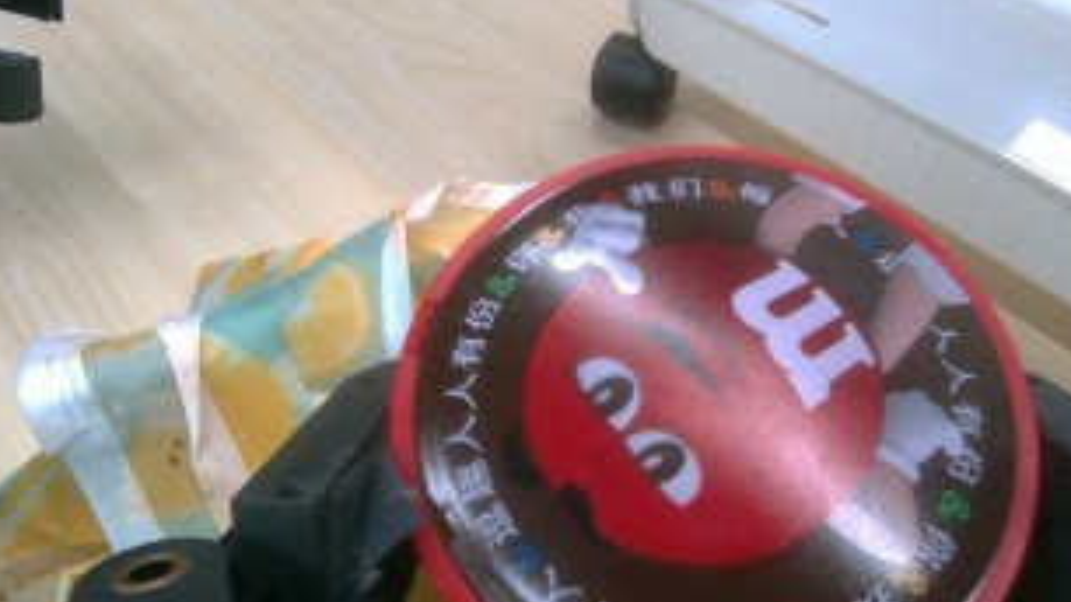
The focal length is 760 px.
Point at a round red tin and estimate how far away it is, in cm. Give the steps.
Pixel: (715, 449)
Opposite edges: (397, 449), (1034, 449)
Apparent size = 1034 − 397 = 637 px
Physical size ≈ 6.5 cm
Distance from the camera = focal length × physical size ÷ apparent size = 760 × 6.5 ÷ 637 = 7.8 cm
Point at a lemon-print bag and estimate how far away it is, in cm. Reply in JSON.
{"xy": [299, 334], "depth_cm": 18.6}
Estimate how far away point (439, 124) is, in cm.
34.3
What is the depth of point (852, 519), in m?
0.07
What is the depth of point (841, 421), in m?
0.08
